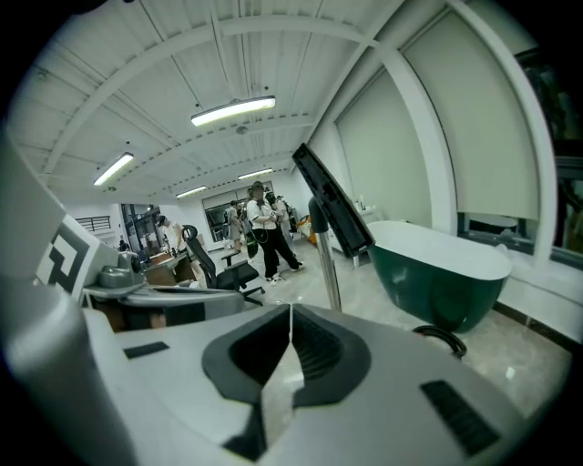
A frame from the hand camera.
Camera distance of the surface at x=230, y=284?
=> 1.275 m.
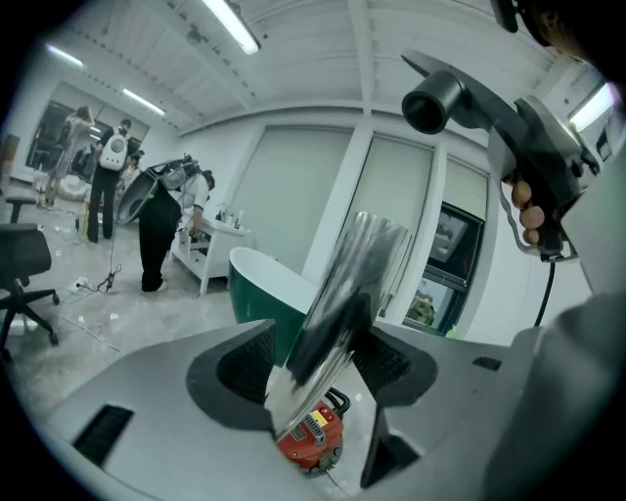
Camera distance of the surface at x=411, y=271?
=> 1.254 m.
